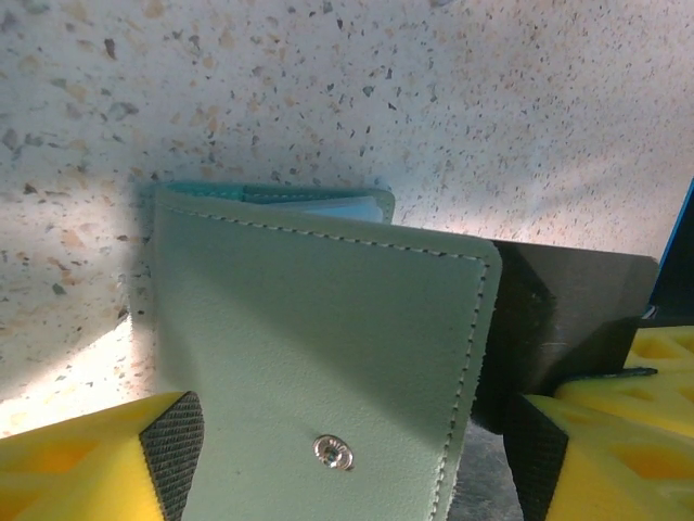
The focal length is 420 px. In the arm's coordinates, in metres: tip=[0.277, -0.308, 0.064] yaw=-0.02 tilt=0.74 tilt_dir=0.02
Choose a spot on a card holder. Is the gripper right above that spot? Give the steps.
Card holder: at (326, 337)
Spot straight below the gripper: (352, 415)
Offset right in the picture ≈ -0.002 m
Offset up in the picture ≈ 0.020 m
Picture right, in the arm's axes = (cos(yaw), sin(yaw)) = (cos(-0.02), sin(-0.02)) = (1.000, -0.020)
Picture up, in the arm's axes = (-sin(yaw), cos(yaw)) = (0.020, 1.000)
Move = offset right * picture right + offset up * picture up = -0.002 * (1.000, -0.020) + 0.020 * (0.020, 1.000) = (-0.002, 0.020) m
New position = tip + move = (0.277, -0.308) + (-0.002, 0.020) = (0.275, -0.288) m
Distance to move = sqrt((-0.002)^2 + 0.020^2) = 0.02010 m
Lined up (within 0.02 m)? 0.02010 >= 0.02, so no
